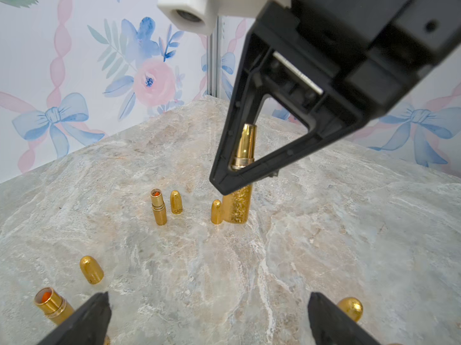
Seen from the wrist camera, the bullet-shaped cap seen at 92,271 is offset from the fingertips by 14 centimeters to the left.
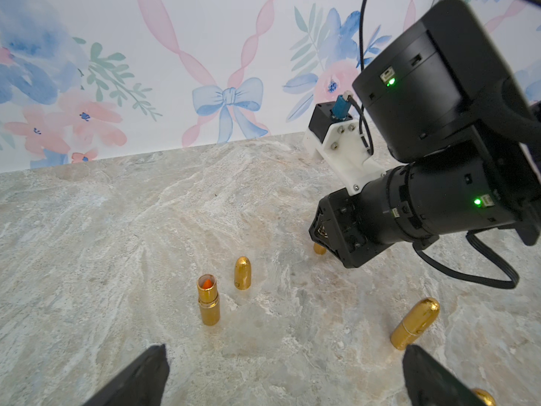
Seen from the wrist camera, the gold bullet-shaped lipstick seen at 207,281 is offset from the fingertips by 7 centimeters to the left.
